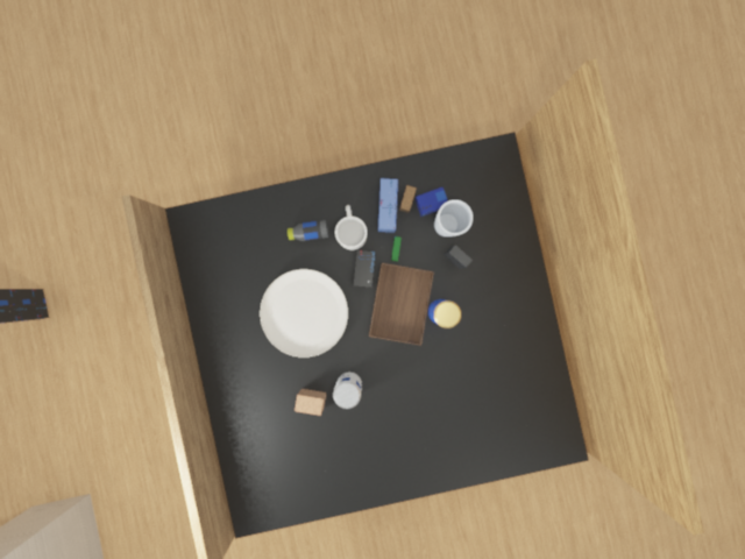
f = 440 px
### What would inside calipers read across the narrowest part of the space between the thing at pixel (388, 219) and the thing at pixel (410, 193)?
1.1 cm.

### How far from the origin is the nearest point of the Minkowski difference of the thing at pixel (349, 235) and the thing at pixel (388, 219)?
3.2 cm.

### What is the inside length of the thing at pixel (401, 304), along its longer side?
19.1 cm.

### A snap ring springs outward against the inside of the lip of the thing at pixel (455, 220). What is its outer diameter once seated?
7.6 cm.

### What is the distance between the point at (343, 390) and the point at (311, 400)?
10.9 cm.

